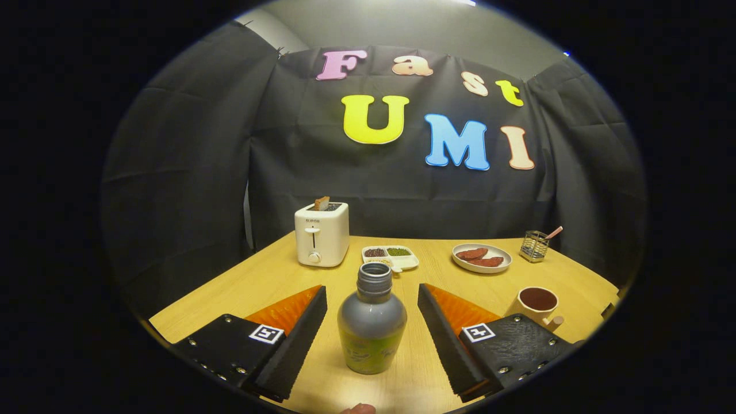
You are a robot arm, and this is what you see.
Input: Estimate depth: the white toaster located at (321, 234). Give it in cm. Format: JSON
Output: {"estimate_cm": 41.7}
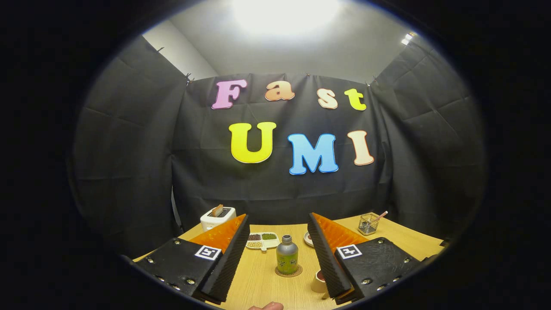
Input: Estimate depth: the point at (376, 222). Give it in cm. Format: JSON
Output: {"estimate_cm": 49.5}
